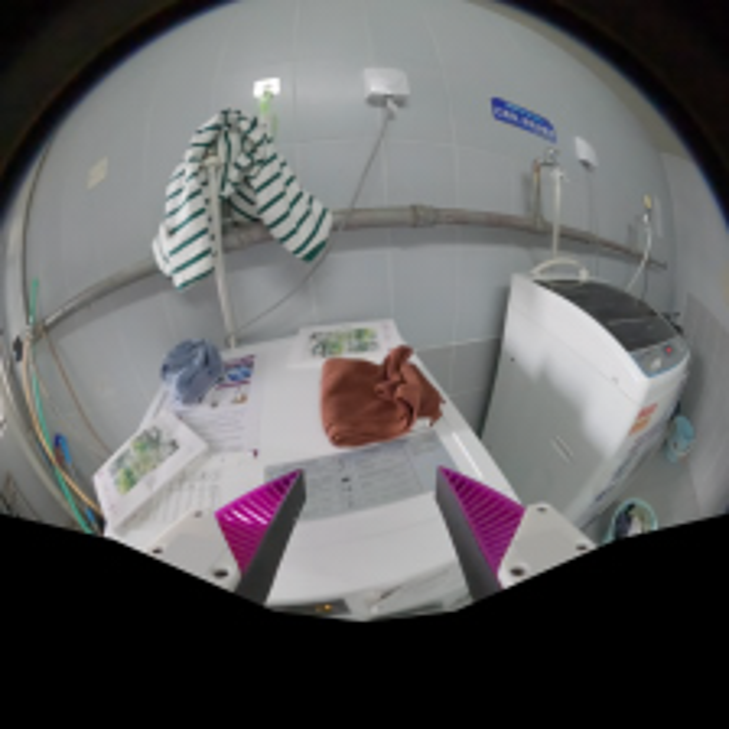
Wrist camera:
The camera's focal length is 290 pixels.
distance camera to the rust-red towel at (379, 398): 0.428 metres.
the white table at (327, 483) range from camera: 0.334 metres.
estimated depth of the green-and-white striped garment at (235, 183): 0.389 metres.
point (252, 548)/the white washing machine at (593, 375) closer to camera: Point (252, 548).
